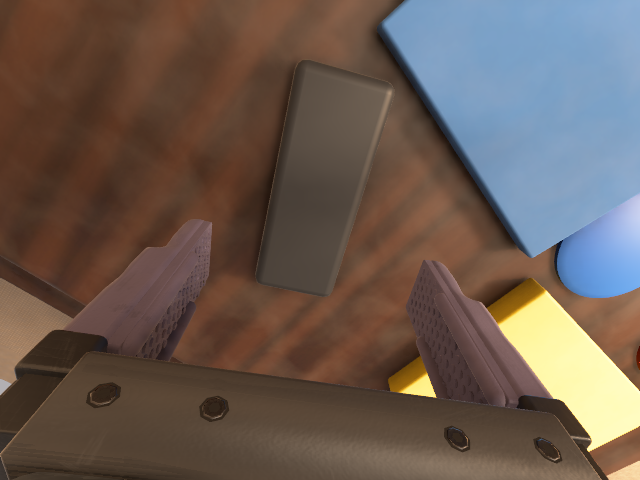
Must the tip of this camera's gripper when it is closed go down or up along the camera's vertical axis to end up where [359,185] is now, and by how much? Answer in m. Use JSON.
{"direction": "up", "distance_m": 0.053}

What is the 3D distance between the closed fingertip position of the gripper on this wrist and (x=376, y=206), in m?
0.141

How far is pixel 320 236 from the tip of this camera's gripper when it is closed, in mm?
113

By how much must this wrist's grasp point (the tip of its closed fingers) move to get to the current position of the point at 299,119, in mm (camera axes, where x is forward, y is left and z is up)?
(74, 12, 95)

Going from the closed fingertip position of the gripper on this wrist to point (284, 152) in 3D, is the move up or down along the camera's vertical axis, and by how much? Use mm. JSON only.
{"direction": "up", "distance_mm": 75}

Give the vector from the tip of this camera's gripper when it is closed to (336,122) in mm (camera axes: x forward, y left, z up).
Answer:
(75, -14, 93)

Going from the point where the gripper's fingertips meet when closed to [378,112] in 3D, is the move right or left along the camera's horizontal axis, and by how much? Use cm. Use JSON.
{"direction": "right", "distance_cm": 4.2}

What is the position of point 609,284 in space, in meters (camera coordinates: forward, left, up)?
(0.306, -0.268, -0.041)

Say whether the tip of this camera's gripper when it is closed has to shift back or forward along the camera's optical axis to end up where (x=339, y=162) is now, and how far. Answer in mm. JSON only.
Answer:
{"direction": "forward", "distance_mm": 87}

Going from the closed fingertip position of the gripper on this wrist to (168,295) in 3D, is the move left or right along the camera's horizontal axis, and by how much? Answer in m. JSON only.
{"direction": "left", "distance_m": 0.042}

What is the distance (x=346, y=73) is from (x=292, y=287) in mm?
170

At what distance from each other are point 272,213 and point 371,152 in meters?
0.087

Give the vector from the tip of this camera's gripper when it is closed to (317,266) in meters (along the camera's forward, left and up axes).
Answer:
(0.124, 0.000, -0.010)

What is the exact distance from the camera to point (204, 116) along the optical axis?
0.807 ft

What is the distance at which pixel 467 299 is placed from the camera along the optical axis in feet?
0.407

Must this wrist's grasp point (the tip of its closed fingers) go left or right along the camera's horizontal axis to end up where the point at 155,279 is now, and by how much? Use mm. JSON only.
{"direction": "left", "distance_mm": 47}

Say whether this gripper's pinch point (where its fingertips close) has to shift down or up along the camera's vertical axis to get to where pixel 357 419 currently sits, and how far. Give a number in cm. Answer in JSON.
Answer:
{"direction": "down", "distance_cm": 1.9}

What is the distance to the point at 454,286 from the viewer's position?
13.3 centimetres

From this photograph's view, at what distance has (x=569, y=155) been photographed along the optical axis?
0.242 meters

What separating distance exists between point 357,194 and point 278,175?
2.40 inches
